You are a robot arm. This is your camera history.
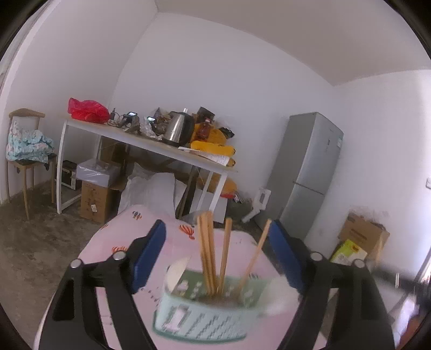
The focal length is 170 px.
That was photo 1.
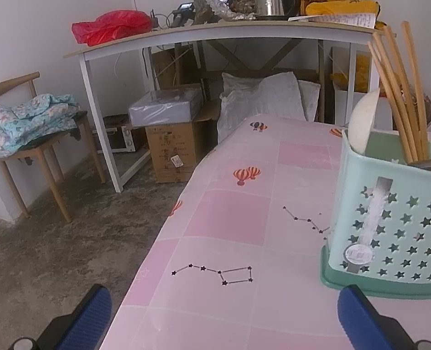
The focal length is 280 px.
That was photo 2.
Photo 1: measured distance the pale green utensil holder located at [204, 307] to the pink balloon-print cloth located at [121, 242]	31cm.
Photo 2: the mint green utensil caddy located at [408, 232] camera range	18cm.
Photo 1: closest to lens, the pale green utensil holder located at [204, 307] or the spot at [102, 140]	The pale green utensil holder located at [204, 307].
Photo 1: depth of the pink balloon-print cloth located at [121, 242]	36cm.
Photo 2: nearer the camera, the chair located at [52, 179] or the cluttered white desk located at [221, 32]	The cluttered white desk.
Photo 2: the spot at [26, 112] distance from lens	99cm.
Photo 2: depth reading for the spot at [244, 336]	20cm.
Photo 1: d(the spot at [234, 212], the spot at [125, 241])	159cm.
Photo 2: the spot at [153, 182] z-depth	134cm.
